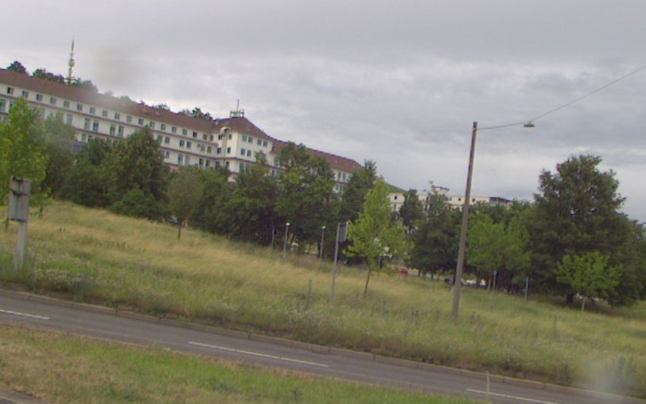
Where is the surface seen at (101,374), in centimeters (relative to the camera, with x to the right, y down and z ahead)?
(-256, 193, 905)

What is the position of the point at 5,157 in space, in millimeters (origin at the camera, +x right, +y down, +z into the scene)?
(-17097, -2280, 43426)

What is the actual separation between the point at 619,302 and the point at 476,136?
127ft

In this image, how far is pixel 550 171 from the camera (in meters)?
77.1

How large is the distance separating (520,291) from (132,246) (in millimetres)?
38922

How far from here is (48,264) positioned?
2237cm

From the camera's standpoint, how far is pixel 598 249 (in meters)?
74.8

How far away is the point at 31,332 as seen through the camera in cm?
1302

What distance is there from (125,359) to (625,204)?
72738mm

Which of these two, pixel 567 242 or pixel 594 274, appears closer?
pixel 594 274

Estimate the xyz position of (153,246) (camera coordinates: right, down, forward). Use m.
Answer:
(-11.82, 3.02, 55.39)

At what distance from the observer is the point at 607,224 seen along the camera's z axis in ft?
244

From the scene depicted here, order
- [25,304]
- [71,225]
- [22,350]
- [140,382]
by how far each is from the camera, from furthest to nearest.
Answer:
[71,225] > [25,304] > [22,350] > [140,382]

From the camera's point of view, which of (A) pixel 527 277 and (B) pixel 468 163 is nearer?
(B) pixel 468 163

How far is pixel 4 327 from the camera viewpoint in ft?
42.8

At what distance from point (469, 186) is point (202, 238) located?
42.1 meters

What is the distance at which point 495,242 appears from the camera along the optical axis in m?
67.7

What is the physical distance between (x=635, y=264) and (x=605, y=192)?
7148mm

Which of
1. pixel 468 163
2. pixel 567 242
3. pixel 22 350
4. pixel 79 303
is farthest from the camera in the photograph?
pixel 567 242

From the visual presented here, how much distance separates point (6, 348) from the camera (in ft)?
33.6

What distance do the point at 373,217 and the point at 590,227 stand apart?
36818 mm

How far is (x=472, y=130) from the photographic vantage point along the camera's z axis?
141 feet

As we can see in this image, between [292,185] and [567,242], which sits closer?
[567,242]
